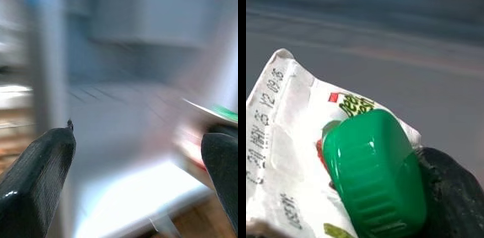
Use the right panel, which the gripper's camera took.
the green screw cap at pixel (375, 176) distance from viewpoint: 0.066 meters
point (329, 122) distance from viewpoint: 0.084 meters
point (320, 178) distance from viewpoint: 0.068 meters
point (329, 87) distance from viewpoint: 0.098 meters
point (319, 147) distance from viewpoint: 0.076 meters
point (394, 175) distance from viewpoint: 0.067 meters
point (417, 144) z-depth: 0.088 meters
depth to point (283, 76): 0.089 meters
